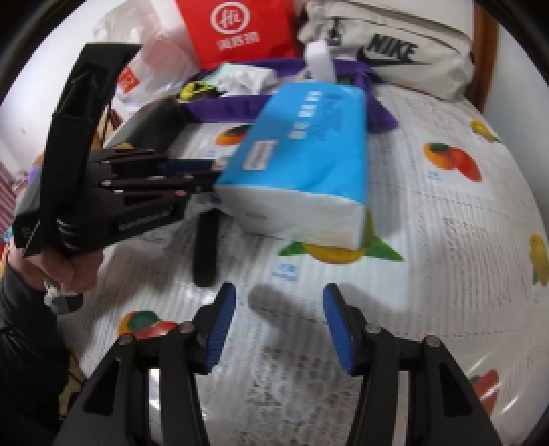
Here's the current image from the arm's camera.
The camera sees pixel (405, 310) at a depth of 11 centimetres.
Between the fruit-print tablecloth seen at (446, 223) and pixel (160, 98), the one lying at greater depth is pixel (160, 98).
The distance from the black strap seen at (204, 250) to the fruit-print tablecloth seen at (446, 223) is 20 centimetres.
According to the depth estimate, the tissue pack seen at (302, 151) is 11 centimetres from the camera.
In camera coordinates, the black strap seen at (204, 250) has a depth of 16 centimetres.
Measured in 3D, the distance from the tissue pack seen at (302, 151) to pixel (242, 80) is 24 centimetres.
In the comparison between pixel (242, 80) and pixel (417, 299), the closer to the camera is pixel (417, 299).
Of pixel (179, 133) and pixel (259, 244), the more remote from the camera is pixel (179, 133).
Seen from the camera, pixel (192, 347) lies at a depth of 7 centimetres.
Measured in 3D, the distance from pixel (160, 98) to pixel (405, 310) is 39 centimetres.
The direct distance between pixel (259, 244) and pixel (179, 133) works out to 25 centimetres.
